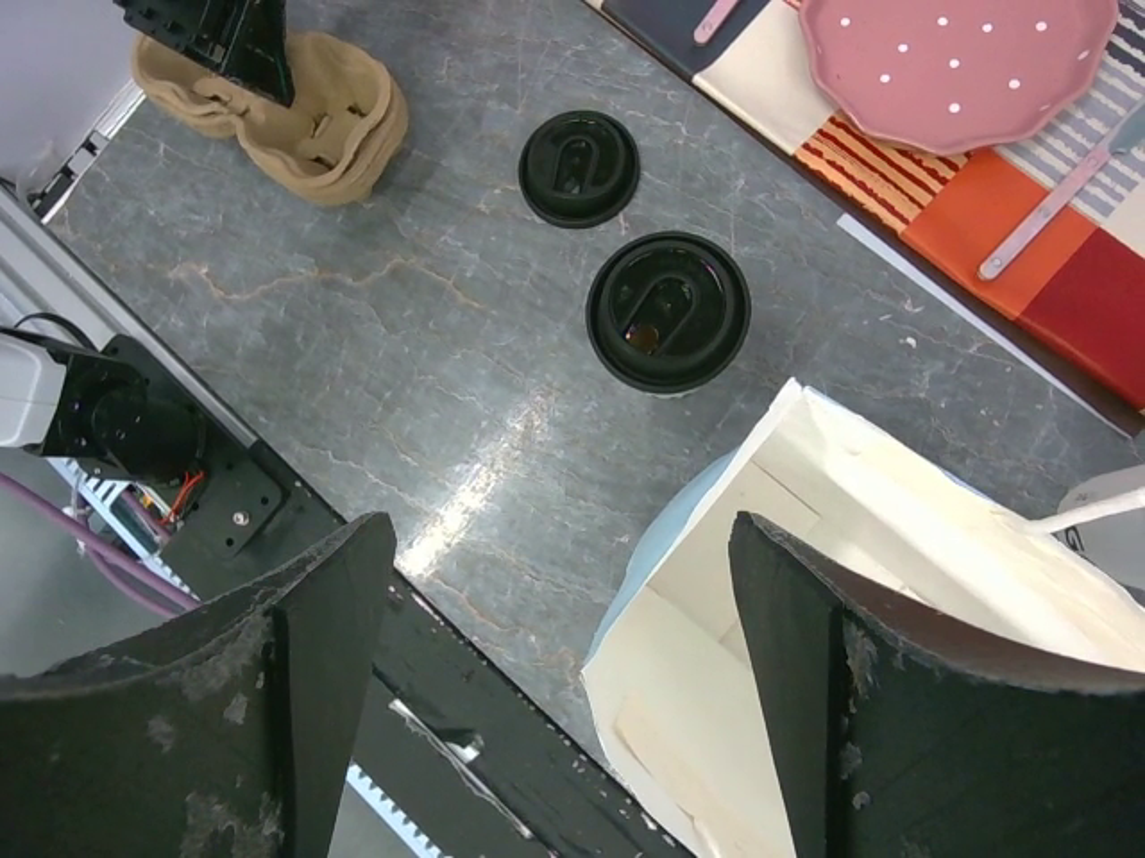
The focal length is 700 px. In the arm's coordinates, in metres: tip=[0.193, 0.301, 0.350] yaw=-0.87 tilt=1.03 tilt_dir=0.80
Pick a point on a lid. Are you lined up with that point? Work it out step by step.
Lid: pixel (670, 302)
Where the gripper would land if it went straight down: (643, 537)
Error right in the image: about 0.024 m
Error up in the image: about 0.123 m
Image right, in the arm's axes = (cos(yaw), sin(yaw)) = (cos(-0.87), sin(-0.87)) = (0.645, -0.764)
Image up, in the arm's axes = (-sin(yaw), cos(yaw)) = (0.764, 0.645)
Move = error right * image right + error up * image up = 0.024 * (0.645, -0.764) + 0.123 * (0.764, 0.645) = (0.109, 0.061) m
Goal = tip + move = (0.193, 0.301) + (0.109, 0.061) = (0.302, 0.362) m
Distance to move = sqrt(0.109^2 + 0.061^2) = 0.125 m
Lined up (within 0.02 m)? 0.125 >= 0.02, so no
